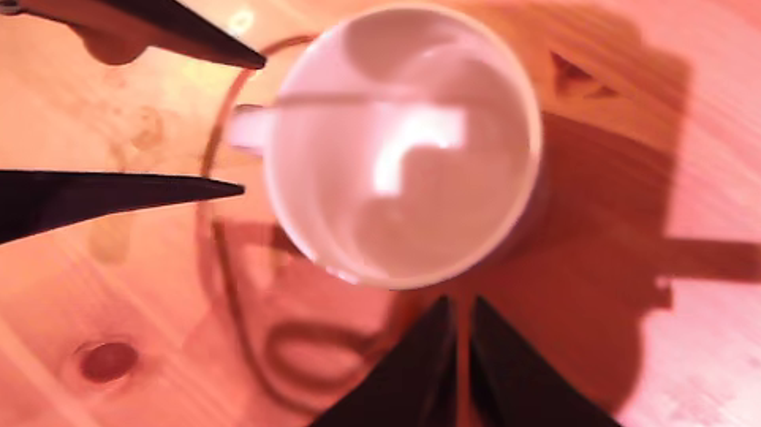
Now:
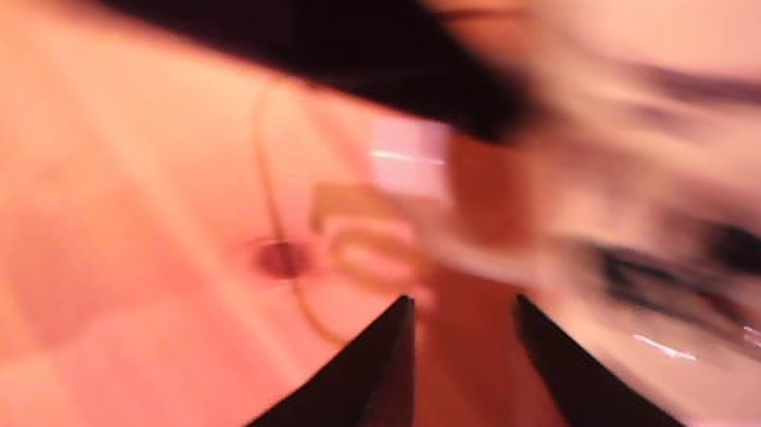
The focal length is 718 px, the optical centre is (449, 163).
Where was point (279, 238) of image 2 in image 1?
[103, 338]
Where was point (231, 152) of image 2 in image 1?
[48, 266]
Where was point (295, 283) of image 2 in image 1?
[123, 381]
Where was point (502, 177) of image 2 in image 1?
hidden
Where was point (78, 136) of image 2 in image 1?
out of view
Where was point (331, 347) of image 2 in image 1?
out of view
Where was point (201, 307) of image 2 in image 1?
[38, 423]
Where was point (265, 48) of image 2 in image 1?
moved
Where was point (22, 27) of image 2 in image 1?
out of view
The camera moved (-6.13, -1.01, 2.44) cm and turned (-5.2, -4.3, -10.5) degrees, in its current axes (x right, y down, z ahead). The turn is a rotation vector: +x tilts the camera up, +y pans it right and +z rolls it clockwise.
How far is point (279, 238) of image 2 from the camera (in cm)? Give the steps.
Match in image 1: (103, 338)
Lens distortion: small
Corrected for the turn = (103, 338) rotated by (5.2, 4.3, 10.5) degrees = (152, 208)
Parallax in x = 152 - 279 = -127 px
Pixels from centre = 152 - 449 = -297 px
Depth = (focal length · move right - pixels from centre · move ahead) / parallax = (718 · (-6.13) - (-297) · 2.44) / (-127) = (-4401.34 - (-724.68)) / (-127) = -3676.66 / (-127) = 29.0 cm
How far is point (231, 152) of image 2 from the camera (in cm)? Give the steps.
Match in image 1: (48, 266)
Lens distortion: small
Corrected for the turn = (48, 266) rotated by (5.2, 4.3, 10.5) degrees = (112, 131)
Parallax in x = 112 - 231 = -119 px
Pixels from centre = 112 - 449 = -337 px
Depth = (focal length · move right - pixels from centre · move ahead) / parallax = (718 · (-6.13) - (-337) · 2.44) / (-119) = (-4401.34 - (-822.28)) / (-119) = -3579.06 / (-119) = 30.1 cm
